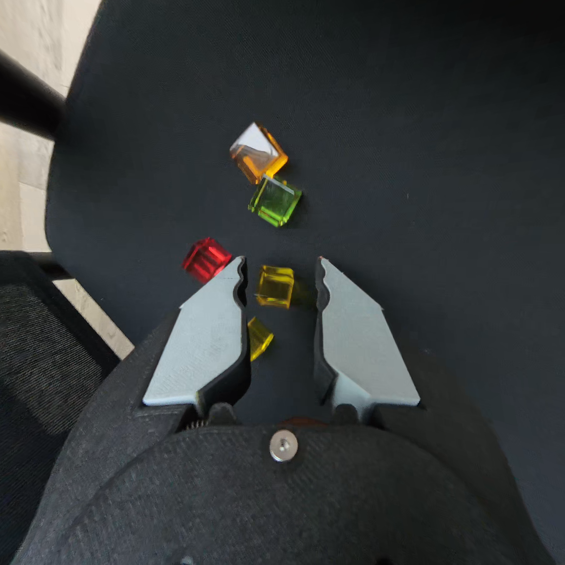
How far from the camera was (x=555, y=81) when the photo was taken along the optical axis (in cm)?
12.8

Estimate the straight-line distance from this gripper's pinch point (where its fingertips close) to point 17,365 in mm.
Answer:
223

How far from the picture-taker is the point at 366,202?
0.529 feet

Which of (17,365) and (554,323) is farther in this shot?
(17,365)

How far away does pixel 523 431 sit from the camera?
0.553ft

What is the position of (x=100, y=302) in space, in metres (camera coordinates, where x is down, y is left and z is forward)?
(0.022, 0.197, 0.257)

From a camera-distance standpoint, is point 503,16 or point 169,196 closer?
point 503,16

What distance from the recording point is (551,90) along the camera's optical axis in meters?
0.129

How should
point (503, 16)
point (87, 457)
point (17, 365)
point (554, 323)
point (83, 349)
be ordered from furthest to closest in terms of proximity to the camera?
point (83, 349) → point (17, 365) → point (554, 323) → point (503, 16) → point (87, 457)

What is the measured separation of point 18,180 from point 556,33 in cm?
120.9

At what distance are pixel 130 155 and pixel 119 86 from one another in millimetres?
44

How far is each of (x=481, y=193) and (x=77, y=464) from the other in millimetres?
212

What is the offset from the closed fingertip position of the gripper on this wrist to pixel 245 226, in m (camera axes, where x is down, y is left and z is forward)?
(-0.030, 0.029, 0.034)

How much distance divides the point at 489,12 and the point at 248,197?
0.543ft

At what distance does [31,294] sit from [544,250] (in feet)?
1.348

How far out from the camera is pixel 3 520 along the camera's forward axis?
5.42 inches

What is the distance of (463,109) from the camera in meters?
0.138

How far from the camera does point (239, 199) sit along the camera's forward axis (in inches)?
7.11

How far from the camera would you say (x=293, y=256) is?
0.184m

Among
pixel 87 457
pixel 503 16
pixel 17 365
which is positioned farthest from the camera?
pixel 17 365

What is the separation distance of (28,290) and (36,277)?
0.020m

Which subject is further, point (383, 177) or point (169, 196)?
point (169, 196)

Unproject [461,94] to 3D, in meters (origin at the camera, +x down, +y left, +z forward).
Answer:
(-0.108, -0.103, 0.136)

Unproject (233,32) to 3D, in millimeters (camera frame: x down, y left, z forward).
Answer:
(-156, 31, 147)

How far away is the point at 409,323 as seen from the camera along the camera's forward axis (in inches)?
6.90

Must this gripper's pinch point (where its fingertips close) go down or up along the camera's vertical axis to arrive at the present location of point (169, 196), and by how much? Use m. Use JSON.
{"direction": "up", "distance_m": 0.056}

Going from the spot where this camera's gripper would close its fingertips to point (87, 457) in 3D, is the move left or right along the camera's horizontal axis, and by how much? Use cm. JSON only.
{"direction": "left", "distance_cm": 4.1}
